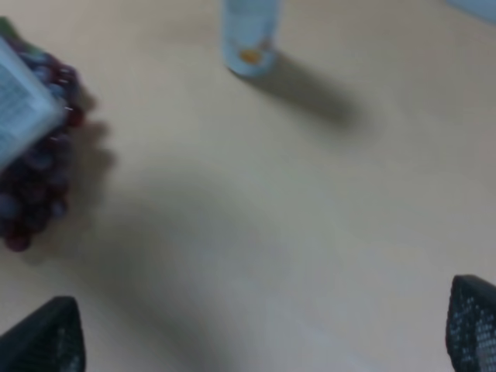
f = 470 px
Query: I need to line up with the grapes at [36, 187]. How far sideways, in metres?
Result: 0.149 metres left
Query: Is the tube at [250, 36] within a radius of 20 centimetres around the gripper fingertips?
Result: no
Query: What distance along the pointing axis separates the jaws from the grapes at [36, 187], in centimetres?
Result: approx. 22.0 centimetres
